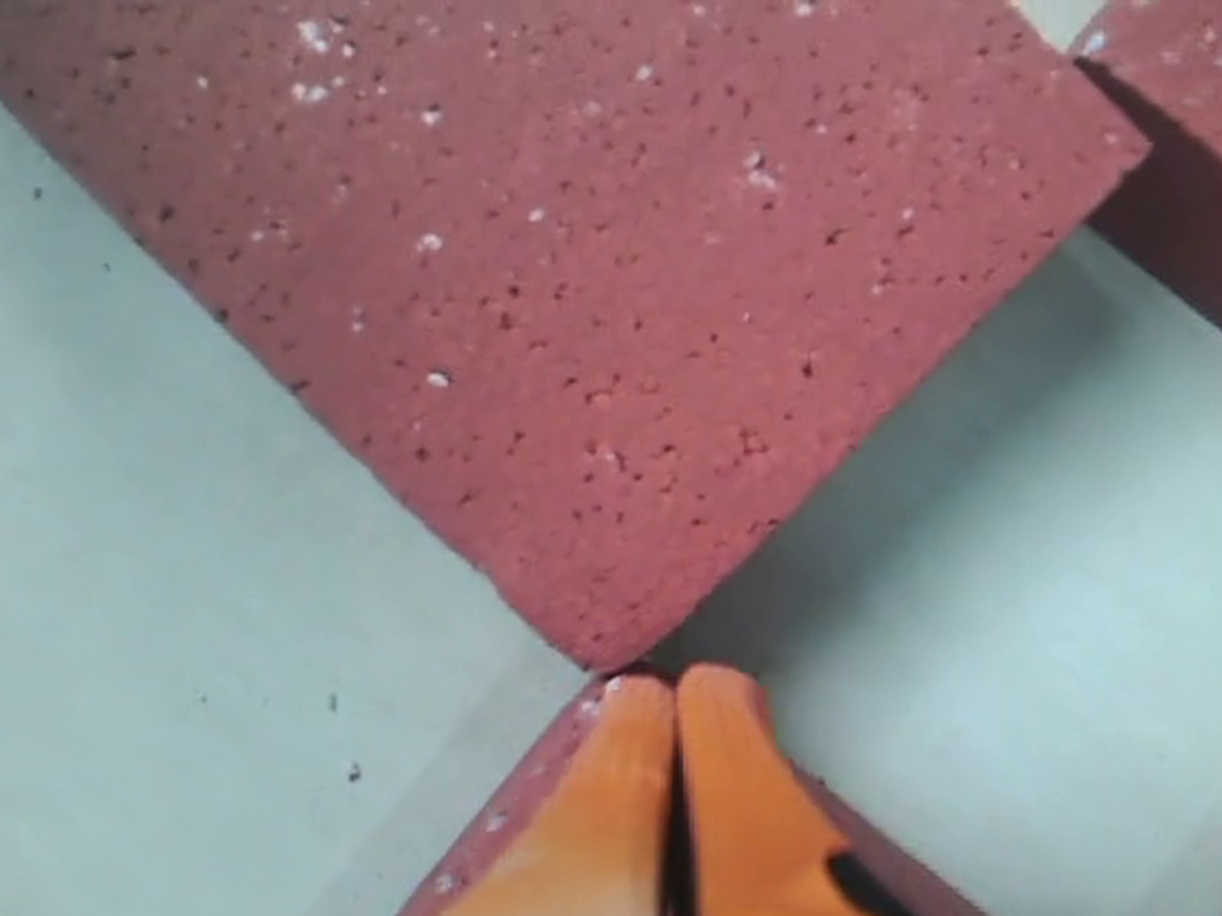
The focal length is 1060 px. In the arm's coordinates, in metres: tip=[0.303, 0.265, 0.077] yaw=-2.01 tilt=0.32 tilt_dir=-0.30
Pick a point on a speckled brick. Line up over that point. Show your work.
Speckled brick: at (600, 268)
Spot straight below the gripper: (695, 614)
Gap right in the picture ≈ -0.016 m
Gap up in the picture ≈ 0.061 m
Picture right, in the arm's axes = (cos(yaw), sin(yaw)) = (cos(-2.01), sin(-2.01)) = (-0.425, -0.905)
Picture up, in the arm's axes = (-sin(yaw), cos(yaw)) = (0.905, -0.425)
Move = gap right × picture right + gap up × picture up = -0.016 × (-0.425, -0.905) + 0.061 × (0.905, -0.425) = (0.062, -0.011) m
Target = tip + move = (0.303, 0.265) + (0.062, -0.011) = (0.365, 0.254) m
Length of the move = √(0.062² + (-0.011)²) = 0.063 m
Lined up to begin with (within 0.02 m)? 0.063 ≥ 0.02, so no
